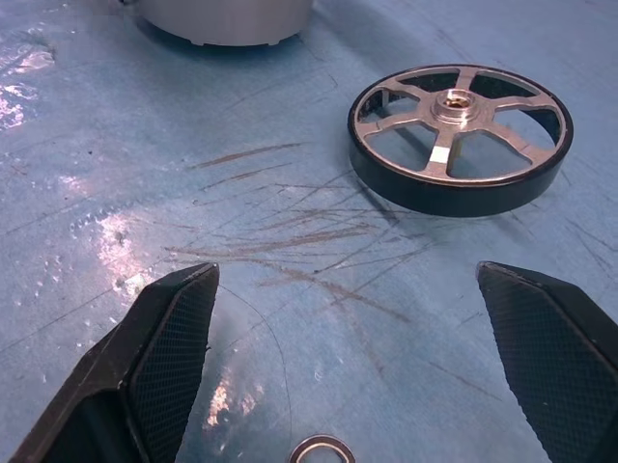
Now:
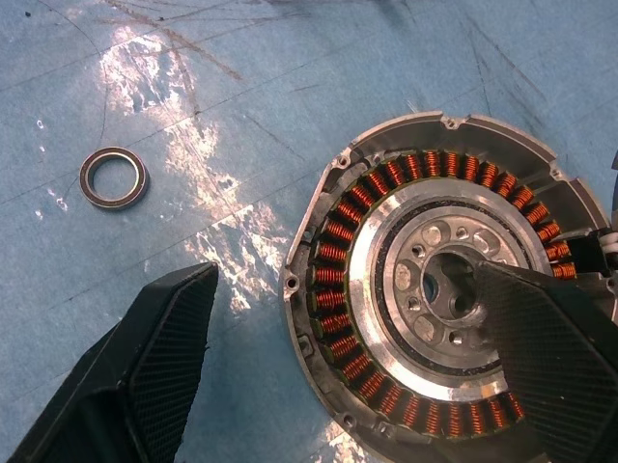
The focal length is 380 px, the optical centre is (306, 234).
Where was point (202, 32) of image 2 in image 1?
[358, 278]
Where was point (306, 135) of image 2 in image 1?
[491, 371]
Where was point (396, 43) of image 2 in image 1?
[527, 256]
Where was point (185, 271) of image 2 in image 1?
on the gripper
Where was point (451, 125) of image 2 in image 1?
out of view
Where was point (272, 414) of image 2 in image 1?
out of view
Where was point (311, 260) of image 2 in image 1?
out of view
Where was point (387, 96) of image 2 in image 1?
hidden
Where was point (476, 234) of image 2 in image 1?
out of view
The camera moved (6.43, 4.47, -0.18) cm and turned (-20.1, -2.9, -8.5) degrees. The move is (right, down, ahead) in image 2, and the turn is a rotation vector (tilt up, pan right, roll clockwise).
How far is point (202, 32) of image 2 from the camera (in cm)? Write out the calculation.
Same point in image 1: (358, 278)
Lens distortion: small
With the camera's turn undone = (358, 278) rotated by (20.1, 2.9, 8.5) degrees = (382, 152)
Shift in x = 382 - 202 = 180 px
Pixels from centre = 382 - 306 = 76 px
Depth = (focal length · move right - pixels from centre · move ahead) / shift = (380 · 6.43 - 76 · (-0.18)) / 180 = (2443.4 - (-13.68)) / 180 = 2457.08 / 180 = 13.7 cm
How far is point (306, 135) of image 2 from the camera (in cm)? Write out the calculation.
Same point in image 1: (491, 371)
Lens distortion: small
With the camera's turn undone = (491, 371) rotated by (20.1, 2.9, 8.5) degrees = (489, 260)
Shift in x = 489 - 306 = 183 px
Pixels from centre = 489 - 306 = 183 px
Depth = (focal length · move right - pixels from centre · move ahead) / shift = (380 · 6.43 - 183 · (-0.18)) / 183 = (2443.4 - (-32.94)) / 183 = 2476.34 / 183 = 13.5 cm
